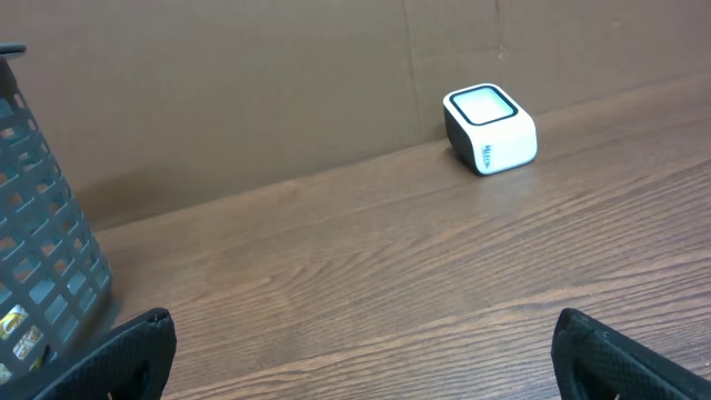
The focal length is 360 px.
right or left: where does the grey basket seen at 56,271 have to go to get to the white barcode scanner?
a: left b: right
b
To get to the grey basket seen at 56,271, does the white barcode scanner need to travel up or down in the frame?
a: up b: down
b
Looking at the white barcode scanner, would the grey basket seen at 56,271 have to come closer to the camera or go farther from it to end up there?
a: farther b: closer
a
